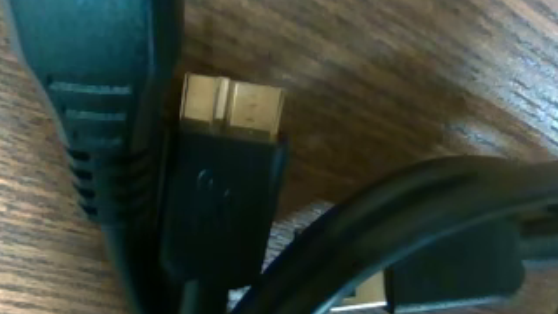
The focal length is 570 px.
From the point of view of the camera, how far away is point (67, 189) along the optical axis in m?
0.07

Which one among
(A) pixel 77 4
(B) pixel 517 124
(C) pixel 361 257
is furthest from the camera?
(B) pixel 517 124

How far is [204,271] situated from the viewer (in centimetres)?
7.3

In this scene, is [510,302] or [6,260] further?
[510,302]

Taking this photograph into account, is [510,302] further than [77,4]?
Yes

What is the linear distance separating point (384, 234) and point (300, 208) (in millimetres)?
19

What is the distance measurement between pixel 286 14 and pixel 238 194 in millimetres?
24

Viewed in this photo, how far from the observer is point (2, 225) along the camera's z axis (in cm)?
6.9

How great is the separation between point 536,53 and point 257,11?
0.05 metres

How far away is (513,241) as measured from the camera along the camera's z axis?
0.08 meters

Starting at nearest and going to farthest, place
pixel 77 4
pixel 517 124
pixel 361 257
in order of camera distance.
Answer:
pixel 77 4 → pixel 361 257 → pixel 517 124

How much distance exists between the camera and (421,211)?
0.237 feet

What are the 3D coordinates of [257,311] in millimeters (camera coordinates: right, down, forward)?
(-3, 20, 71)

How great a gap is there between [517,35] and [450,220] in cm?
3.5

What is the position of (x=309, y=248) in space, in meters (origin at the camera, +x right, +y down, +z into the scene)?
(0.004, 0.012, 0.072)

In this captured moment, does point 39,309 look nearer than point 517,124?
Yes

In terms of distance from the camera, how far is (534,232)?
84 millimetres

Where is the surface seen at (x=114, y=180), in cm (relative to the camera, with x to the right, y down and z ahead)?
(-1.8, 0.3, 6.2)

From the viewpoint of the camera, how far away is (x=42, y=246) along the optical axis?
7.3 cm

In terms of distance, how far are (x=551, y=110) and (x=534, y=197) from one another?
31 millimetres

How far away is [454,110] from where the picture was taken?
92 mm

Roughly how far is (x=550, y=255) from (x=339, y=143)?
0.112ft

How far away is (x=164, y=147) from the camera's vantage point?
2.72 inches
